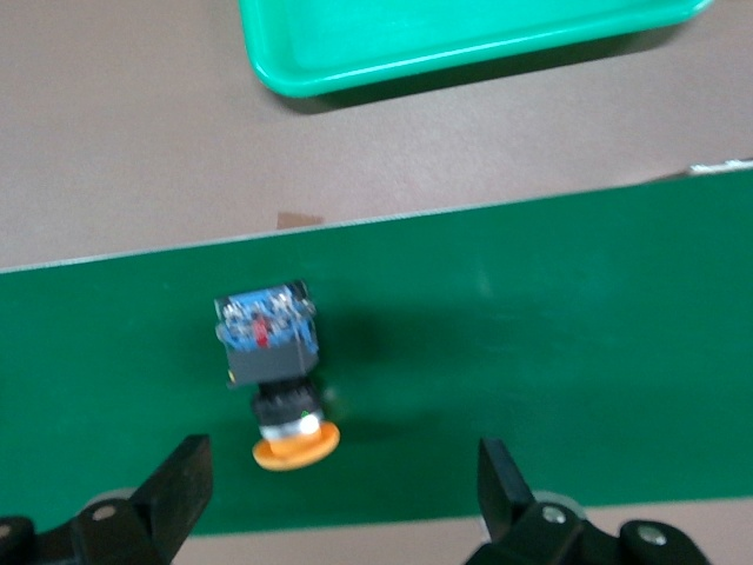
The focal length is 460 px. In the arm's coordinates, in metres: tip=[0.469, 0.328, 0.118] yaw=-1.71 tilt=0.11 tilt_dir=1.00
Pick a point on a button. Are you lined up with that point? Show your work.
Button: pixel (274, 352)
Spot straight below the gripper: (367, 401)
Offset right in the image ≈ -0.033 m
Offset up in the image ≈ 0.032 m
Image right, in the arm's axes = (cos(yaw), sin(yaw)) = (cos(-1.71), sin(-1.71)) = (-0.139, -0.990)
Image up, in the arm's axes = (-sin(yaw), cos(yaw)) = (0.990, -0.139)
Move = offset right × image right + offset up × image up = -0.033 × (-0.139, -0.990) + 0.032 × (0.990, -0.139) = (0.036, 0.028) m
Target = tip + move = (0.469, 0.328) + (0.036, 0.028) = (0.505, 0.356) m
Distance to move = √(0.036² + 0.028²) = 0.046 m
Lined up (within 0.02 m)? 0.046 ≥ 0.02, so no
